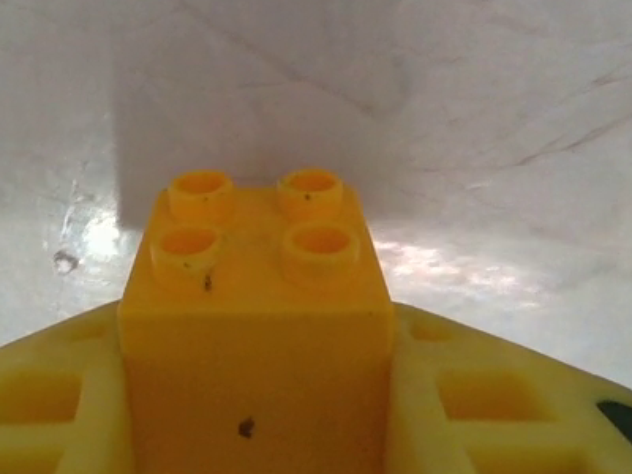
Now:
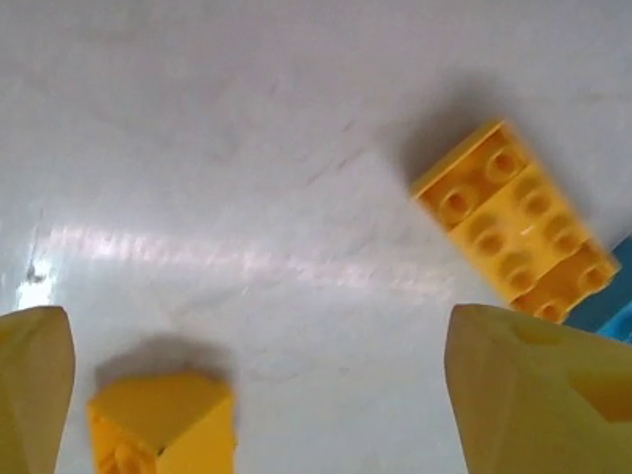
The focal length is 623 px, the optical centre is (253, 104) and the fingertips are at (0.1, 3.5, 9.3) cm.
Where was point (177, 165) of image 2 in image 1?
[305, 112]
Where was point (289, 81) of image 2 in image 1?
out of view
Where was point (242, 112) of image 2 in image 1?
[426, 36]
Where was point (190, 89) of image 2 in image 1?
out of view
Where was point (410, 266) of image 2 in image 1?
out of view
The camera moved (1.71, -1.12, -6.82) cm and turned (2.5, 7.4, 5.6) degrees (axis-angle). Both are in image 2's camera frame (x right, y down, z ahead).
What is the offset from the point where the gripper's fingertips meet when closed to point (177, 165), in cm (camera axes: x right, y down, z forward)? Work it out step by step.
In image 1: (305, 112)
Lens distortion: small
Corrected for the turn = (305, 112) rotated by (-2.5, -7.4, -5.6) degrees = (226, 138)
Shift in x = 226 - 177 = 49 px
Pixels from centre = 226 - 253 = -27 px
Depth = (focal length × move right - pixels from centre × move ahead) / shift = (623 × 1.71 - (-27) × (-6.82)) / 49 = (1065.33 - 184.14) / 49 = 881.19 / 49 = 18.0 cm
Right of the camera = (x - centre x) × depth / focal length = (177 - 253) × 18.0 / 623 = -2.2 cm
Down from the camera = (y - centre y) × depth / focal length = (165 - 104) × 18.0 / 623 = 1.8 cm
Offset = (right, down, depth) - fingertips = (-2.2, 1.8, 18.0) - (0.1, 3.5, 9.3) = (-2.3, -1.7, 8.7) cm
Would the fingertips close on that exact spot? no
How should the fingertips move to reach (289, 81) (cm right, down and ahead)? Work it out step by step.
In image 1: out of view, so can't triangulate
Estimated depth ≈ 17.2 cm
Right of the camera = (x - centre x) × depth / focal length = (289 - 253) × 17.2 / 623 = 1.0 cm
Down from the camera = (y - centre y) × depth / focal length = (81 - 104) × 17.2 / 623 = -0.6 cm
Offset = (right, down, depth) - fingertips = (1.0, -0.6, 17.2) - (0.1, 3.5, 9.3) = (0.9, -4.1, 7.9) cm
Would the fingertips close on that exact spot? no
